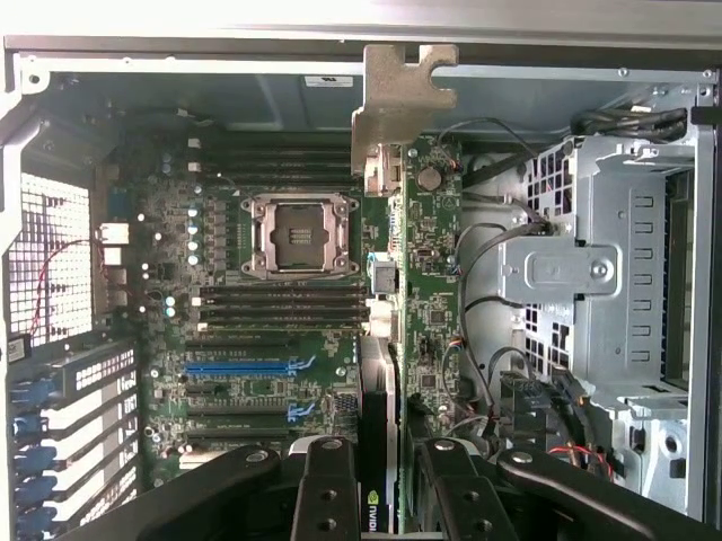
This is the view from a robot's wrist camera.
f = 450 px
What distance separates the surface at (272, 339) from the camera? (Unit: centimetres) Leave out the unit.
39.1
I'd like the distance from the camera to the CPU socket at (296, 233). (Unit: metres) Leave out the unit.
0.389
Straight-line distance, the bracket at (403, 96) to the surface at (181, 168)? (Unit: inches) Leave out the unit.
12.5
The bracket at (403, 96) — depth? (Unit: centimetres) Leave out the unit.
11.6
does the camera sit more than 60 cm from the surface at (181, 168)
no
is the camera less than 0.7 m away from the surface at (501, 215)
yes
